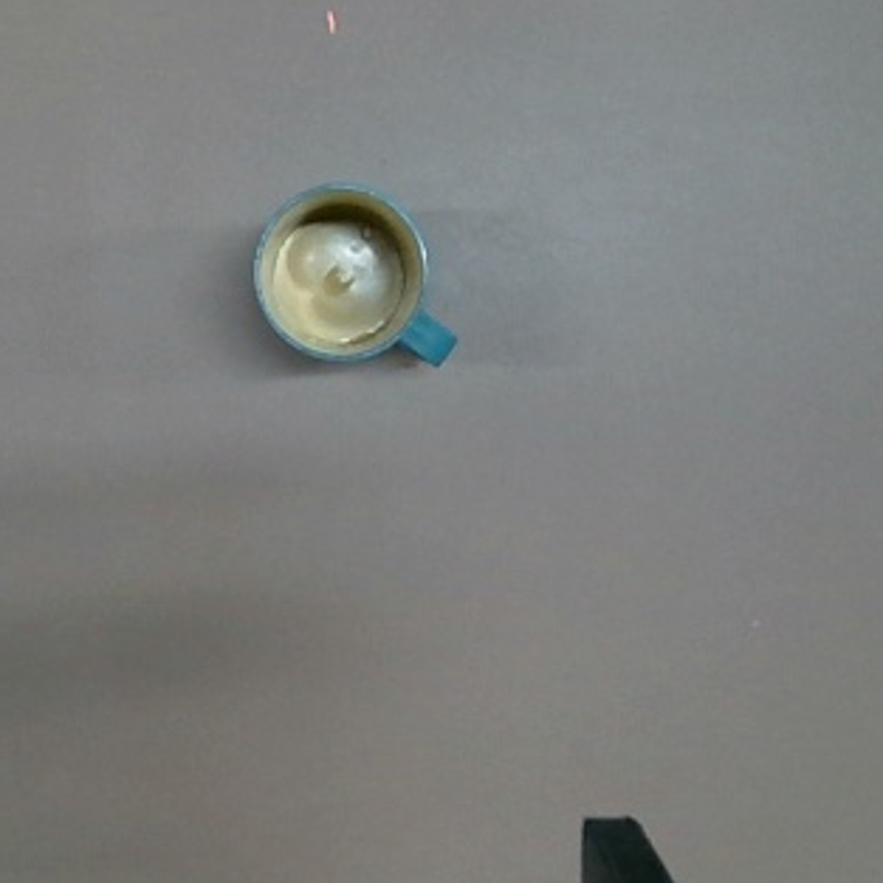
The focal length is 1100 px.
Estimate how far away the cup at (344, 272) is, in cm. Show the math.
Physical size ≈ 9.0 cm
Opposite edges: (254, 268), (426, 276)
Size in pixels = sqrt((426 - 254)^2 + (276 - 268)^2) = 172 px
Distance from the camera = focal length * physical size / size in pixels = 1100 * 9.0 / 172 = 57.6 cm
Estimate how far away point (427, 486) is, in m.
0.622
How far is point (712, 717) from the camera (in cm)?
63.5
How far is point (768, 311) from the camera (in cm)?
61.0
